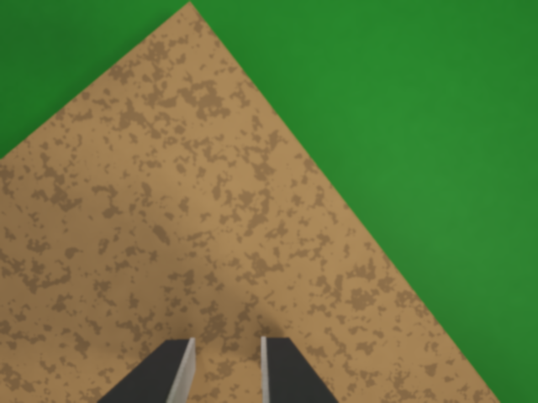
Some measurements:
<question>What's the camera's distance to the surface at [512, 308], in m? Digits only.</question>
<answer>0.153</answer>
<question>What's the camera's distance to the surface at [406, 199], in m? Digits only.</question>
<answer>0.146</answer>
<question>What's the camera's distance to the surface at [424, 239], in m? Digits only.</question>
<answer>0.148</answer>
